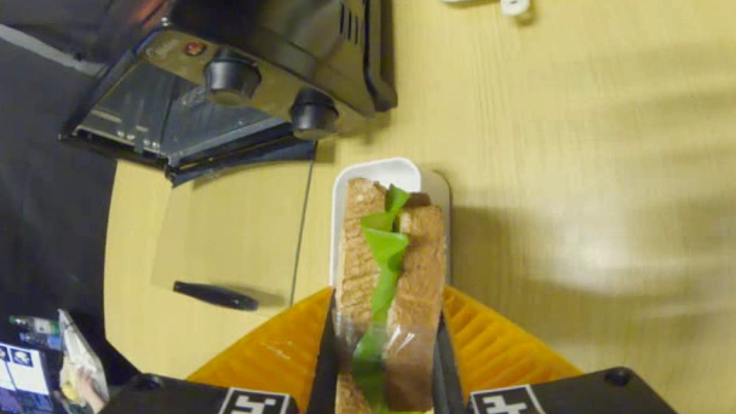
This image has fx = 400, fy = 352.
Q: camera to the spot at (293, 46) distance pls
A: I'd say 22.0 centimeters.
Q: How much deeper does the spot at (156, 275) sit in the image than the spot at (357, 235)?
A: The spot at (156, 275) is 40.2 centimeters farther back.
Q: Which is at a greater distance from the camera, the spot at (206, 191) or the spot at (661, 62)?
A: The spot at (206, 191) is more distant.
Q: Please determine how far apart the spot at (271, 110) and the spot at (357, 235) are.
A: Best guess: 17.8 centimeters.
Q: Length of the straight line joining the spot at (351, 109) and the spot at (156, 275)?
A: About 45.8 centimeters apart.
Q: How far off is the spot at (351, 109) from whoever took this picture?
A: It's roughly 26.8 centimeters from the lens.
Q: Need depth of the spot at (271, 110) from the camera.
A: The camera is 26.9 centimeters from the spot at (271, 110).
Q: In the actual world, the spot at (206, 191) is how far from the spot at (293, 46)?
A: About 30.8 centimeters.
